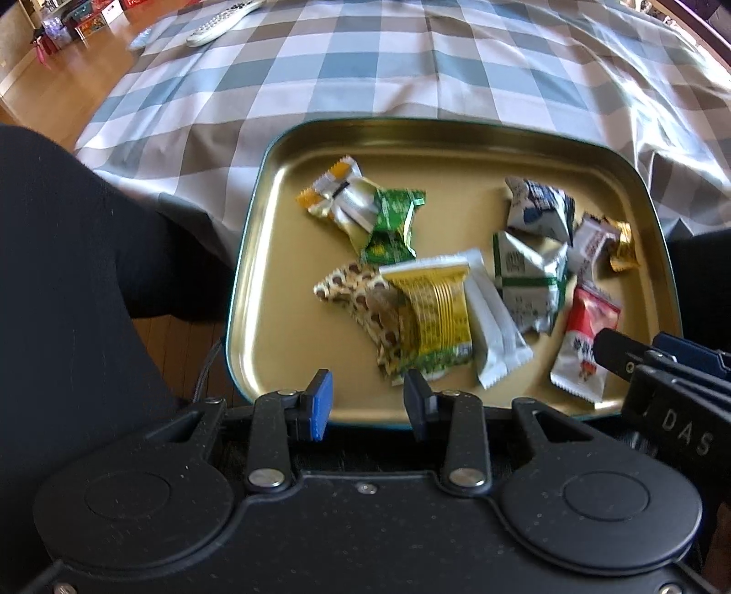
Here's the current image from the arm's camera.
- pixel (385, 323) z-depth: 18.9 cm
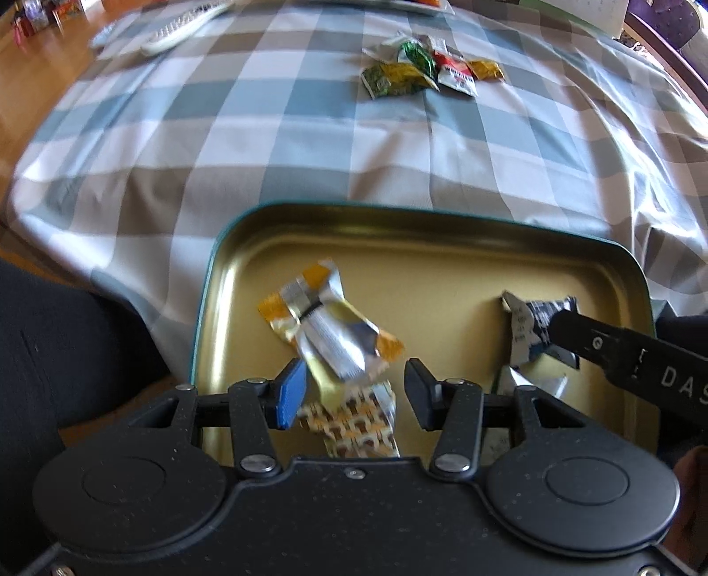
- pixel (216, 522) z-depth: 4.2 cm
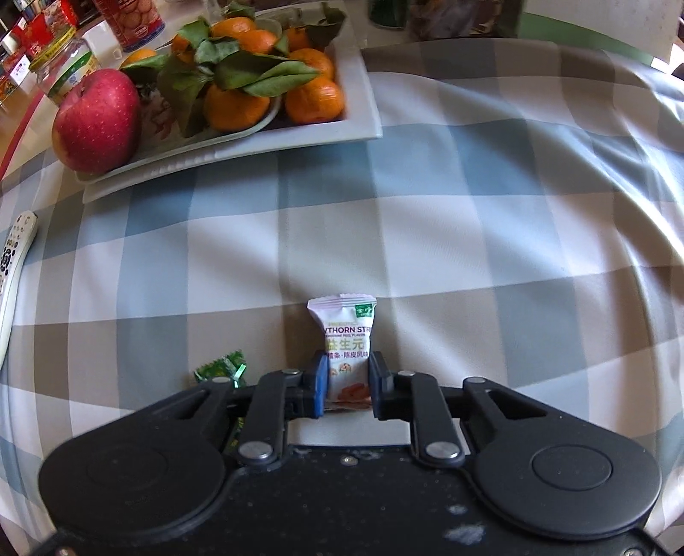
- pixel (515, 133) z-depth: 20.3 cm
